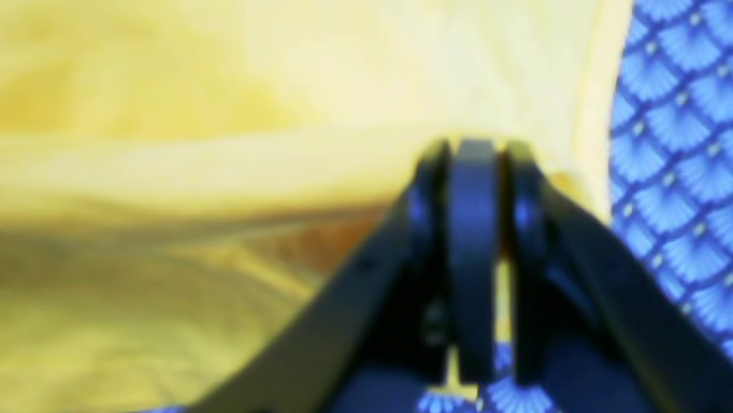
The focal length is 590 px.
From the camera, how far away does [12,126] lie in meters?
0.235

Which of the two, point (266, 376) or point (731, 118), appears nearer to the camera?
point (266, 376)

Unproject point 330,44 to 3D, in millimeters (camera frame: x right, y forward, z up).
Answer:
(-12, 241, 63)

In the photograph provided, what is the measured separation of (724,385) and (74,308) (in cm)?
20.5

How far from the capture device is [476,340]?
0.097 meters

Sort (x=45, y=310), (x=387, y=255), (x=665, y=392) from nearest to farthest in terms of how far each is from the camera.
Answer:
(x=665, y=392)
(x=387, y=255)
(x=45, y=310)

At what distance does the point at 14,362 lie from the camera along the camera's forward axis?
0.723ft

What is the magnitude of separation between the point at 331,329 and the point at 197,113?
0.594ft

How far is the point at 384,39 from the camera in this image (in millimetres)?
242

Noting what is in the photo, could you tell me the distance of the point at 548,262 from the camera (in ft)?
0.289

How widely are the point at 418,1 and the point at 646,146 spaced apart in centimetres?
12.0

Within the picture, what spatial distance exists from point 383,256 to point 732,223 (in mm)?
238

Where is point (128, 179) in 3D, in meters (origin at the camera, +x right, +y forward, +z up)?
(-0.071, 0.202, 0.008)

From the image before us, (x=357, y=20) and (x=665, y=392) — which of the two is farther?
(x=357, y=20)

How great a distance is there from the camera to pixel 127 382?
0.724ft

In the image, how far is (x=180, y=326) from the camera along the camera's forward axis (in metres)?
0.215

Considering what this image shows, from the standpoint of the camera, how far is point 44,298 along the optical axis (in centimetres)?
21.4

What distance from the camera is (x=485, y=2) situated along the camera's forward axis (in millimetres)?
245

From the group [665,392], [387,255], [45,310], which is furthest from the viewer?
[45,310]

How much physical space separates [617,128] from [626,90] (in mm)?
18

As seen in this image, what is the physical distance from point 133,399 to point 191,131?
0.096m

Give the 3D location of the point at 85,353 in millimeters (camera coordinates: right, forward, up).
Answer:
(-90, 219, -49)

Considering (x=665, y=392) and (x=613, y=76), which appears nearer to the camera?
(x=665, y=392)
